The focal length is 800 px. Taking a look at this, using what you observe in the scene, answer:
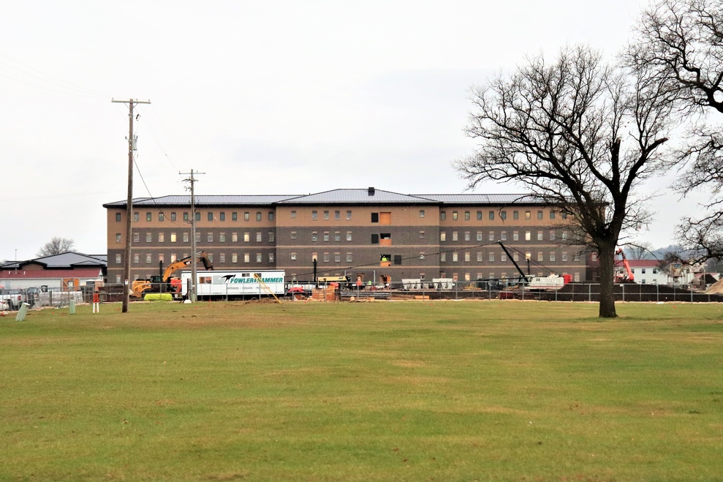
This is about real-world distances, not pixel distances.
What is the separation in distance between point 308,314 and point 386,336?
18.0m

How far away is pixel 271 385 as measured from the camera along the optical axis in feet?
55.2

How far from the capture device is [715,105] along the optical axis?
3508 centimetres

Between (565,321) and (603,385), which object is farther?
(565,321)

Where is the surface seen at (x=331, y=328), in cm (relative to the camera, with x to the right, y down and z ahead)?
(-135, 391, 3609)

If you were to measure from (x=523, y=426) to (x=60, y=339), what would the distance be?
21944 millimetres

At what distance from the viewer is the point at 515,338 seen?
98.7ft

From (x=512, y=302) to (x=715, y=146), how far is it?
4401 centimetres

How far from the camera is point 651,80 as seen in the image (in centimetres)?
3711

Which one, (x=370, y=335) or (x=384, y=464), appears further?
(x=370, y=335)

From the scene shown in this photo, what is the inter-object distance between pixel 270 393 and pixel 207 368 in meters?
4.72

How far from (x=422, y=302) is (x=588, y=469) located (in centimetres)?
6510

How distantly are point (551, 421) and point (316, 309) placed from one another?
145 feet

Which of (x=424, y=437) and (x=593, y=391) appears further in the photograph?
(x=593, y=391)

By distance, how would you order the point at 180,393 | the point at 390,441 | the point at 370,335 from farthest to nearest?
the point at 370,335, the point at 180,393, the point at 390,441

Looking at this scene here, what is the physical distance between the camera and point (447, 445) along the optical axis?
36.1 feet

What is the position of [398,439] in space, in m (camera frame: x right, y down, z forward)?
(0.53, 2.81, 11.34)

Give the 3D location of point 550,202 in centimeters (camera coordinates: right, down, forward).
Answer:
(1147, -230, 4869)

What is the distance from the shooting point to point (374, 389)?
53.5 feet

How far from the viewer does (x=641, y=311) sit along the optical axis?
5472cm

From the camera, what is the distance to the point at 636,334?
105 ft

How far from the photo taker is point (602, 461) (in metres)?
10.1

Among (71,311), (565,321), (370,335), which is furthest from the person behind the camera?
(71,311)
